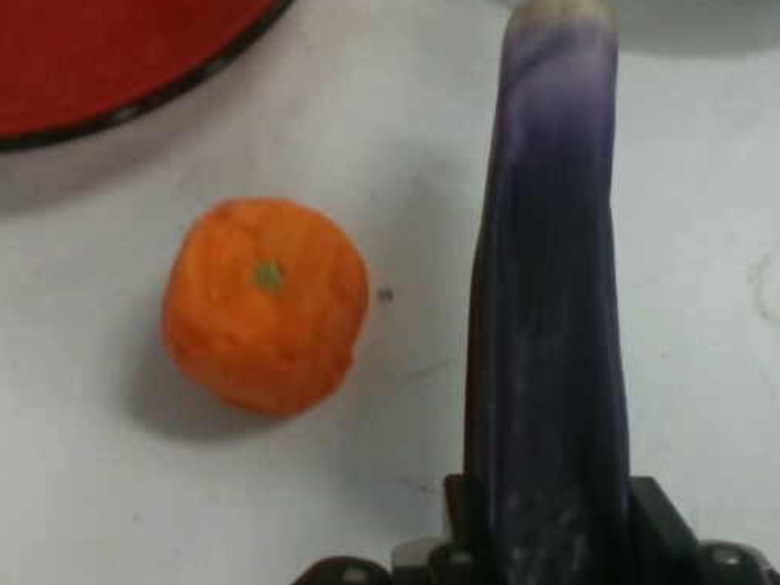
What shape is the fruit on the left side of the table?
It is roughly round, with a slightly bumpy outline.
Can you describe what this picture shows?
A gripper at the bottom edge appears to hold a long dark purple eggplant over a white surface, with an orange fruit to its left and part of a red dish with a dark rim in the top left corner.
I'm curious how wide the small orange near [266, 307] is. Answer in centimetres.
5.6
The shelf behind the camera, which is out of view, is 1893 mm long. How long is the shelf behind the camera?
The shelf behind the camera is 1893 mm long.
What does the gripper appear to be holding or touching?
A long purple eggplant
